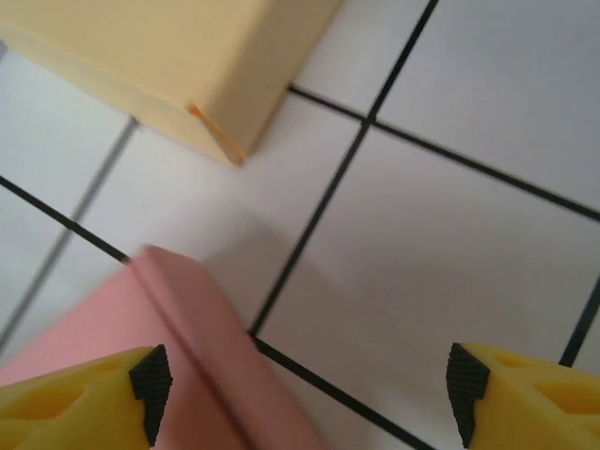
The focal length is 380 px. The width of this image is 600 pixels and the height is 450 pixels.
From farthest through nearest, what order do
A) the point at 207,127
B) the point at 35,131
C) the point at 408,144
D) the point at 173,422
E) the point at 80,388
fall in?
the point at 35,131
the point at 408,144
the point at 207,127
the point at 173,422
the point at 80,388

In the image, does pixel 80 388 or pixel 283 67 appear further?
pixel 283 67

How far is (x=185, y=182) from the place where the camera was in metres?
0.165

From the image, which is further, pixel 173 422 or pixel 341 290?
pixel 341 290

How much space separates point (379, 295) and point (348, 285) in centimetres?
1.2

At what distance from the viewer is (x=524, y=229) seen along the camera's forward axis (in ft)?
0.445

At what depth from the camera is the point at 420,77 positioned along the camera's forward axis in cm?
15.5

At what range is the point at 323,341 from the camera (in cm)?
14.1

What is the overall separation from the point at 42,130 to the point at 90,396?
0.171m

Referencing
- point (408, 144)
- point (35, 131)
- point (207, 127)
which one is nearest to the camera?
point (207, 127)

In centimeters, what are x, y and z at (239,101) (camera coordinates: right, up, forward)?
(-2.2, 4.6, 13.8)

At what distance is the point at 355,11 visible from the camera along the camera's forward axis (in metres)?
0.167

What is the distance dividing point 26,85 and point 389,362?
22.3cm

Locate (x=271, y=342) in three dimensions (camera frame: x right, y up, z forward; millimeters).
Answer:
(-11, -46, 144)

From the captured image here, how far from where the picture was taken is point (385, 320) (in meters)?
0.138

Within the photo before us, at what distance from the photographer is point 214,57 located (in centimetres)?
12.4

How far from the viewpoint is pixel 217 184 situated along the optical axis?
16.2 cm

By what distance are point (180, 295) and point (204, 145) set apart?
2.53 inches

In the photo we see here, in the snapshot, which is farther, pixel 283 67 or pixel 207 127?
pixel 283 67

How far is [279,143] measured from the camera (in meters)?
0.161

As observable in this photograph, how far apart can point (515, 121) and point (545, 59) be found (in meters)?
0.029

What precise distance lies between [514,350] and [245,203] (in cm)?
11.4

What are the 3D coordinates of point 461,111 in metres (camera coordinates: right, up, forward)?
(0.064, 0.045, 0.149)
